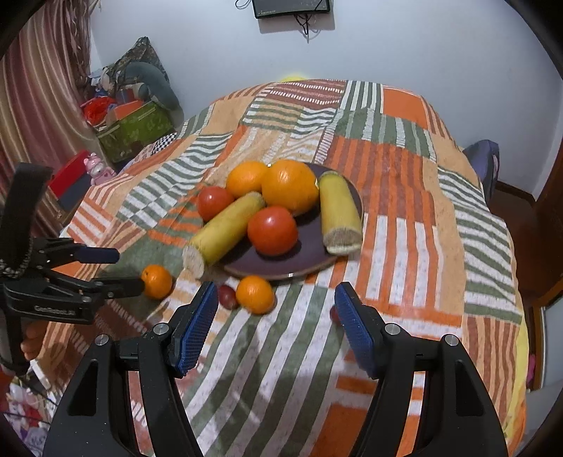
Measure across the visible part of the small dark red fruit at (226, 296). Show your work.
Physical span ≈ 2.5 cm
Edge pixels: (224, 284), (230, 310)
Span in pixels = √((230 − 224)² + (310 − 284)²) = 27 px
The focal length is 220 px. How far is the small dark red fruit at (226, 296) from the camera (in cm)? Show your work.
Depth = focal length × physical span / span in pixels = 220 × 2.5 / 27 = 20.4 cm
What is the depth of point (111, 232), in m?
0.31
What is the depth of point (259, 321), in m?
0.18
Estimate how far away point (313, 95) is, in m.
0.46
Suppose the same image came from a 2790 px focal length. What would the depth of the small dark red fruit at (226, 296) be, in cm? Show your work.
Depth = focal length × physical span / span in pixels = 2790 × 2.5 / 27 = 258.3 cm
